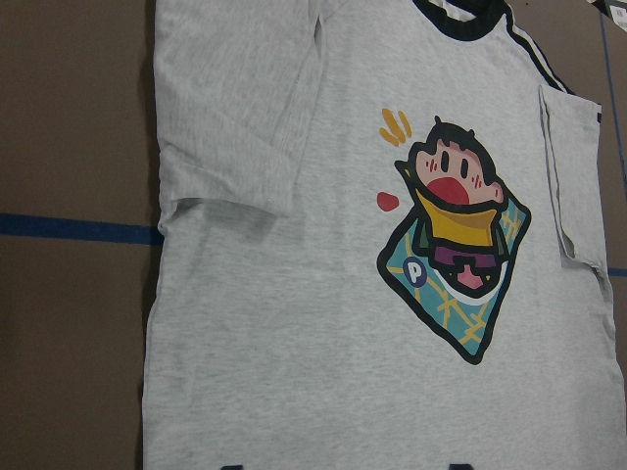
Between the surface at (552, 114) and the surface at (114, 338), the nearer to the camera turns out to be the surface at (114, 338).
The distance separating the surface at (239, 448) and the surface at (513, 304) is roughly 0.293 m.
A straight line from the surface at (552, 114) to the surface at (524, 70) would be 0.062 m long.
